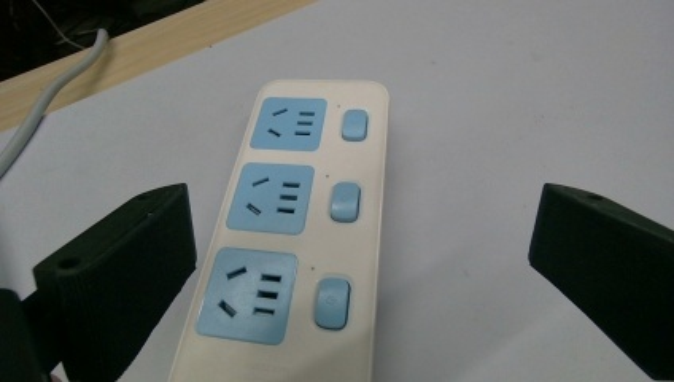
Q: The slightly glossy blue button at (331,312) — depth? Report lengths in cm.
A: Roughly 12.3 cm
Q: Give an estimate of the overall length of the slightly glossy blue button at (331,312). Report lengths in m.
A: Roughly 0.018 m
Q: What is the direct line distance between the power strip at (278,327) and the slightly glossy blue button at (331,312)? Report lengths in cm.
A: Roughly 2.0 cm
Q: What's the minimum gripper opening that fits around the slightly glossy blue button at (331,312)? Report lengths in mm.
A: Roughly 11 mm
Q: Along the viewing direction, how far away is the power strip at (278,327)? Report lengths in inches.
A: Roughly 4.9 in
